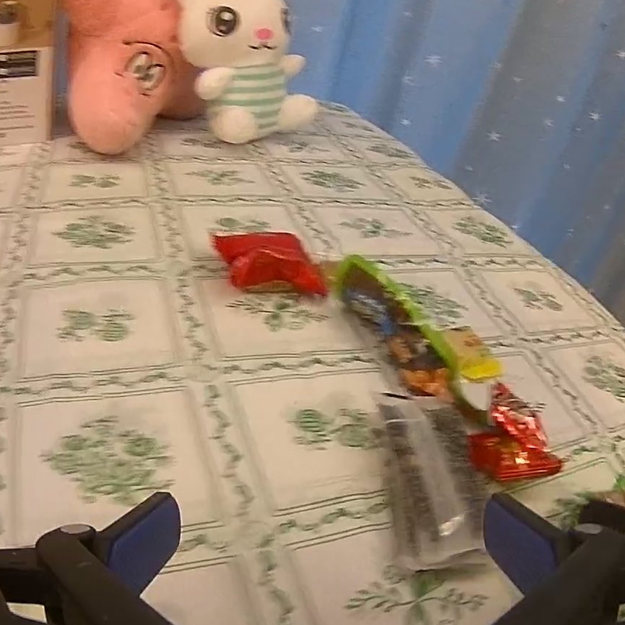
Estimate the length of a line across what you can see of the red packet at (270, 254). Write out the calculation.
True size ≈ 3.3 cm
Edge pixels: (267, 288), (273, 232)
Size in the image = √((273 - 267)² + (288 - 232)²) = 56 px
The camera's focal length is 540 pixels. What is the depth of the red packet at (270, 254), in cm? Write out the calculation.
Distance from the camera = focal length × true size / size in the image = 540 × 3.3 / 56 = 31.8 cm
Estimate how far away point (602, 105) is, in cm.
76.5
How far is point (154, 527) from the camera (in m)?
0.12
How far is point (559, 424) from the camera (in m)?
0.28
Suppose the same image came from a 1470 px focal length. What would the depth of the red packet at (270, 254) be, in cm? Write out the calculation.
Distance from the camera = focal length × true size / size in the image = 1470 × 3.3 / 56 = 86.6 cm
